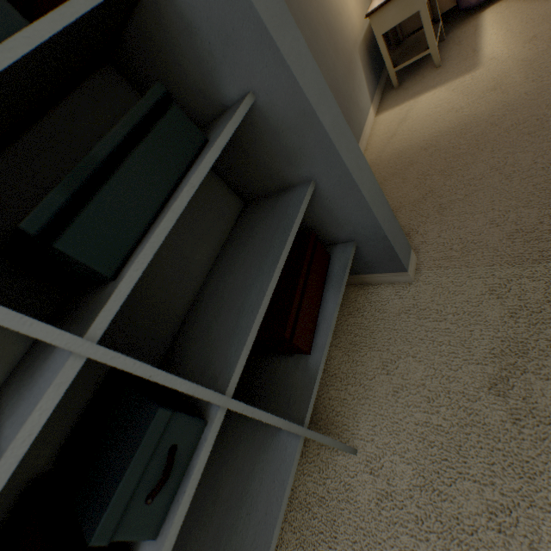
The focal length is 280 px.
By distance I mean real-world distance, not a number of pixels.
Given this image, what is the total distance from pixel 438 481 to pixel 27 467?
1.03 metres

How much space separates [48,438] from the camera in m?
0.63

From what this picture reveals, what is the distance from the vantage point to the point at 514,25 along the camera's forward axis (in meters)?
1.69

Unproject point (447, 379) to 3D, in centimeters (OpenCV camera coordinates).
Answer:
(56, 34, 90)

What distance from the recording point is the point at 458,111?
1.57 metres

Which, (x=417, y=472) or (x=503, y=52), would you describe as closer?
(x=417, y=472)

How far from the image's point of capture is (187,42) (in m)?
0.65

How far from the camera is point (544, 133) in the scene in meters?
1.17

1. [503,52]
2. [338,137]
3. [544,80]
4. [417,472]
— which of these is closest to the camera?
[338,137]

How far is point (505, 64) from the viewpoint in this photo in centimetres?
155

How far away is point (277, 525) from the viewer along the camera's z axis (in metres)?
0.68

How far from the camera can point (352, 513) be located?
0.85 meters

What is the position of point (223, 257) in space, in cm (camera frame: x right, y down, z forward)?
(-18, -6, 95)

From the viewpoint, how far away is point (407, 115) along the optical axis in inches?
73.0

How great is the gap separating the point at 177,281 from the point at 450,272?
1022 mm

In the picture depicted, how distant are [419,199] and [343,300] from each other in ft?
2.11

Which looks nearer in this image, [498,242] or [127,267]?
[127,267]

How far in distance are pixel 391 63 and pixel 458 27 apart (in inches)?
24.5

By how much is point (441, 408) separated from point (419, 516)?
0.97 ft

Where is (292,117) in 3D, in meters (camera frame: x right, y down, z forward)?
(0.04, -0.41, 0.72)

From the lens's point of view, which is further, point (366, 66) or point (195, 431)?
point (366, 66)

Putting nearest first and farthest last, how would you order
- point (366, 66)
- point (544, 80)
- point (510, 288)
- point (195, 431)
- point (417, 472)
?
point (195, 431), point (417, 472), point (510, 288), point (544, 80), point (366, 66)

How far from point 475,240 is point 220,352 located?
3.51 feet
